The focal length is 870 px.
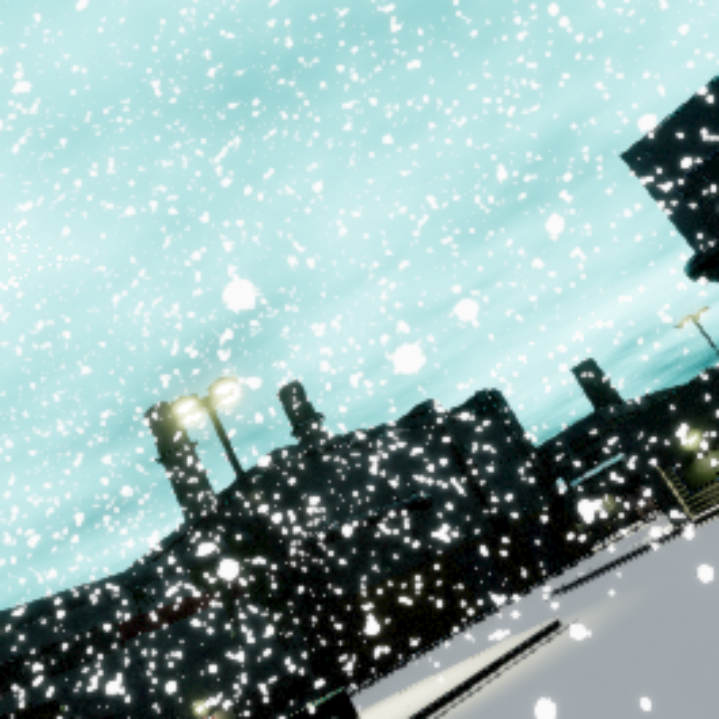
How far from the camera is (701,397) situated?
4001 centimetres

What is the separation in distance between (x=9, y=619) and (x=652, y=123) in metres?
43.9

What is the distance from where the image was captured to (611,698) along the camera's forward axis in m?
11.5

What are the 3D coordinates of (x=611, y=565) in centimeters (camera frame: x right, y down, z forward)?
(1088, 870, 4078)

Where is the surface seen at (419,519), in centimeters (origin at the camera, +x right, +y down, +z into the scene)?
(417, 1160, 6862)

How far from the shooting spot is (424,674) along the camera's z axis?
3741 centimetres

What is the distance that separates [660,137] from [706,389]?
11.4 m

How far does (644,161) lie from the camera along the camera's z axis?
4001 cm

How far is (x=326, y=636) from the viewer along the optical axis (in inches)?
2418

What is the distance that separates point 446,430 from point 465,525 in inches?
309

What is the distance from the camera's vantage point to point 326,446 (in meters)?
65.5

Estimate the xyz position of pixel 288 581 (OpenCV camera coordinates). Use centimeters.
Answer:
(-209, 597, 2495)

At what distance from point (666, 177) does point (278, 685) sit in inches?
1384

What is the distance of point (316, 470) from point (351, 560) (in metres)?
6.73

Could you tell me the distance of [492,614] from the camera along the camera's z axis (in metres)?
64.1

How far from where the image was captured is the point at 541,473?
8185 cm

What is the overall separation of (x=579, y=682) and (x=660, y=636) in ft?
4.80

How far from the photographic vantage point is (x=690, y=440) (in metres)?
40.3
